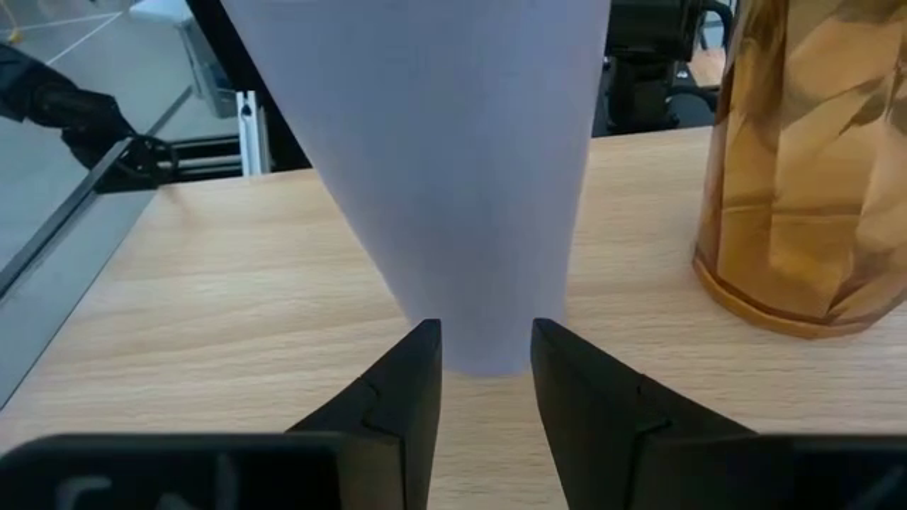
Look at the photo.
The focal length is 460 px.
Could you estimate how far the lavender cup at (x=441, y=157) is from the camera?
90 millimetres
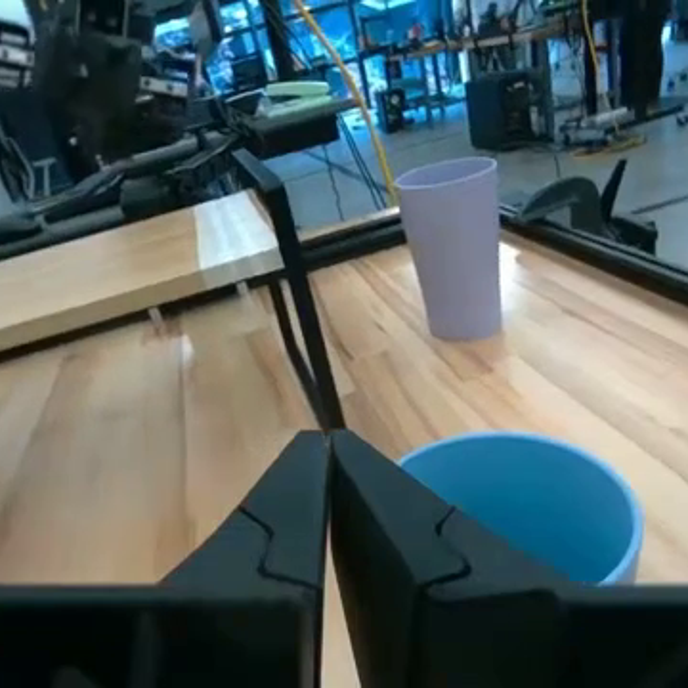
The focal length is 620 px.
Could you estimate how far the blue cup at (x=520, y=507) is from the camera?
218 millimetres
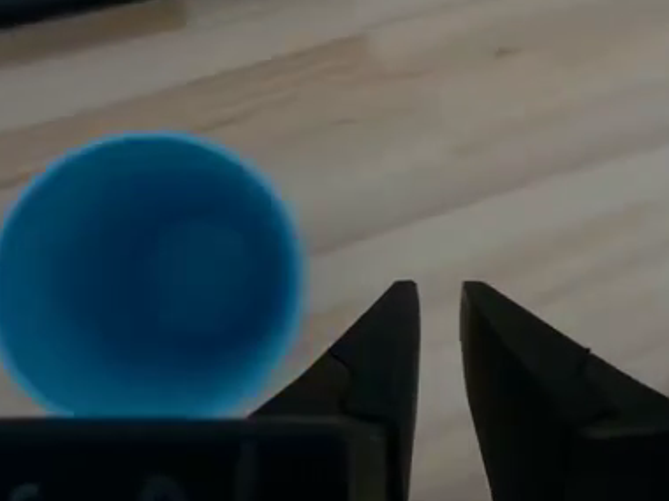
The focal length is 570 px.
Could you estimate how far the blue cup at (x=147, y=273) is from the camera?
233 millimetres
